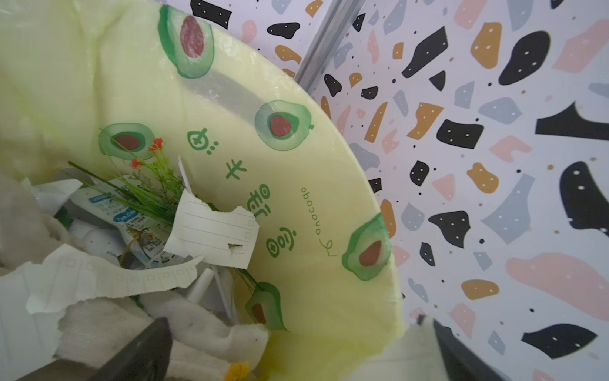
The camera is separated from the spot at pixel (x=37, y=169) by 7 in.
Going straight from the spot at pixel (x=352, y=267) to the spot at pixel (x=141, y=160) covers 8 in.
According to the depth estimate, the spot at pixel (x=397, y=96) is 13 in from the camera.
